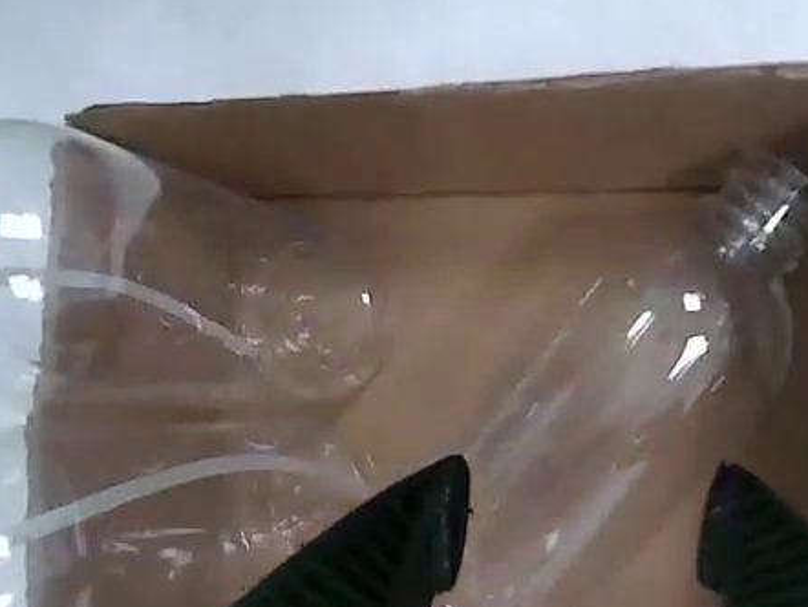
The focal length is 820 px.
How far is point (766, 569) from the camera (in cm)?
11.1
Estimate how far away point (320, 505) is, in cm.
21.5
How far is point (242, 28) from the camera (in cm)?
23.7
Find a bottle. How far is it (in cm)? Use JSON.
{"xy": [627, 408], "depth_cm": 20.0}
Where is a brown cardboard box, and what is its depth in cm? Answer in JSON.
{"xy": [441, 181], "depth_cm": 21.0}
